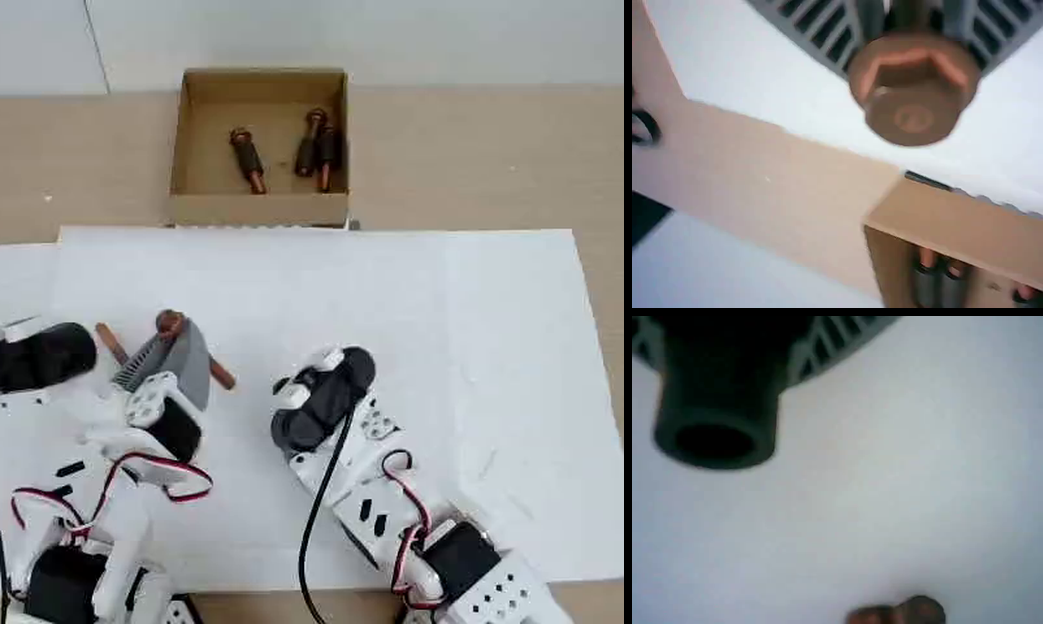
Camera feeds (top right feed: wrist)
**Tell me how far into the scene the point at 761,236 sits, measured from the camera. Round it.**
0.26 m.

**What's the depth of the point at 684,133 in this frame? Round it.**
0.25 m.

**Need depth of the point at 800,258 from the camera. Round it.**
0.26 m.

